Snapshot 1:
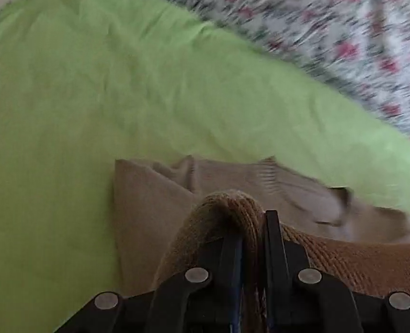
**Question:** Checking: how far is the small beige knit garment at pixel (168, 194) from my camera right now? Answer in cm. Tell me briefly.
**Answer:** About 23.4 centimeters.

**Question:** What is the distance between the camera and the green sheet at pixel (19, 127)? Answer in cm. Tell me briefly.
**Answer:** 22.9 centimeters from the camera.

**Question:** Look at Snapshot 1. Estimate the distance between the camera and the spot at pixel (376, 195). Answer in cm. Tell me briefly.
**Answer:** Looks like 44.3 centimeters.

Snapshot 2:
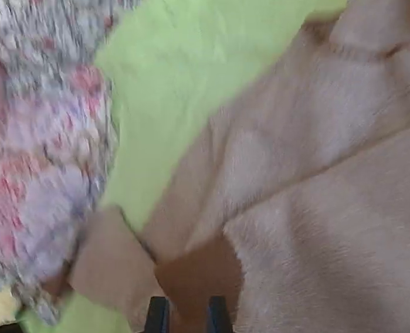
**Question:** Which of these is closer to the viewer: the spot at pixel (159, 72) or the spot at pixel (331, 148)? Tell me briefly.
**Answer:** The spot at pixel (331, 148) is the nearer one.

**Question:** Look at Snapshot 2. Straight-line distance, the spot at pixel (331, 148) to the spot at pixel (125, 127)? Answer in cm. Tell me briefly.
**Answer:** They're about 40.5 centimeters apart.

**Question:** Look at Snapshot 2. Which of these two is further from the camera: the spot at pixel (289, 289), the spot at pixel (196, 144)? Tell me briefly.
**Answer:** It would be the spot at pixel (196, 144).

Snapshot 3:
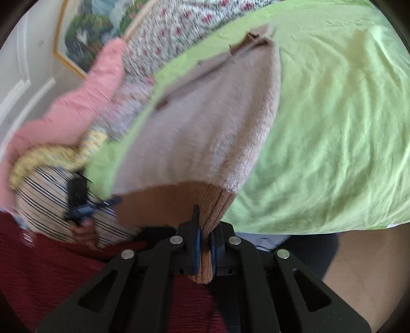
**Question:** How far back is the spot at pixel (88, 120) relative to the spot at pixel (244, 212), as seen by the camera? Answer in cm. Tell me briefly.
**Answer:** Close to 55.0 centimeters.

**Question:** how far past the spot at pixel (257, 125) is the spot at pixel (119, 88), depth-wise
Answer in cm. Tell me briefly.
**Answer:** I'd say 69.3 centimeters.

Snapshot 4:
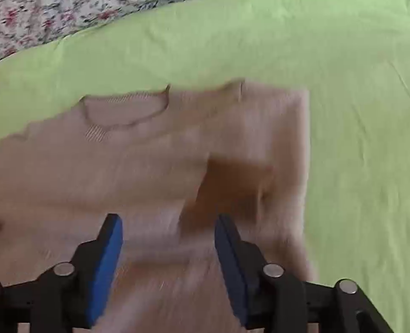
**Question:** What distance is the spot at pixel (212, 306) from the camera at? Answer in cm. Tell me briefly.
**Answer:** 15.1 centimeters or so.

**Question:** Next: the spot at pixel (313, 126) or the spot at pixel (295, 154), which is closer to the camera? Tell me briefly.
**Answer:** The spot at pixel (295, 154) is closer.

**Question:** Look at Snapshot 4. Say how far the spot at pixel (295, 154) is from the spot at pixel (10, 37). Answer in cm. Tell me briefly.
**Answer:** Best guess: 66.6 centimeters.

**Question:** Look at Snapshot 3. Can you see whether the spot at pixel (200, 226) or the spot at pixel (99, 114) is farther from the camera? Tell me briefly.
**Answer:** I think the spot at pixel (99, 114).

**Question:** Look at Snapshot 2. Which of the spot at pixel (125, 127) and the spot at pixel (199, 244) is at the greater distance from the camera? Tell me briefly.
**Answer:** The spot at pixel (125, 127) is the more distant one.

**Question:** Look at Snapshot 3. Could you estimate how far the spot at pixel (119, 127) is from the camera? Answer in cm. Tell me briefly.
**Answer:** Depth: 74.3 centimeters.

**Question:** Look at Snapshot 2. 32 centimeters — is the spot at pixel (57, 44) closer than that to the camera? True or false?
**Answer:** false

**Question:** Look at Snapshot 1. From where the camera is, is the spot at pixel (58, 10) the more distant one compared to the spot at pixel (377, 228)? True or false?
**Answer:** false

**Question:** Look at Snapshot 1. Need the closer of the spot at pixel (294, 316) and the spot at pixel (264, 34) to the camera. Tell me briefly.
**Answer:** the spot at pixel (294, 316)

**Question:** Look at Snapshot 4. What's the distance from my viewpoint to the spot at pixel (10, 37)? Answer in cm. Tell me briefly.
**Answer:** I'd estimate 45.1 centimeters.

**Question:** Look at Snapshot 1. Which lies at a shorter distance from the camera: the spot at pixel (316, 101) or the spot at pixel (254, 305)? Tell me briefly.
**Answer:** Looks like the spot at pixel (254, 305).

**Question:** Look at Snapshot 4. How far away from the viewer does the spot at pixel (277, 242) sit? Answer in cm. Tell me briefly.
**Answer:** Maybe 15.7 centimeters.

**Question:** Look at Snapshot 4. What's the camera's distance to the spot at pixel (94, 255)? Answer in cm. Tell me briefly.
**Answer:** It's 8.2 centimeters away.

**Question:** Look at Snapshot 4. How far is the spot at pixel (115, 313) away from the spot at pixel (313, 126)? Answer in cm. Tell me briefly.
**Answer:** Straight line: 23.6 centimeters.

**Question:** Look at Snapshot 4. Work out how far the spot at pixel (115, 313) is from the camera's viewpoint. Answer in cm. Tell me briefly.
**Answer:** Depth: 17.1 centimeters.

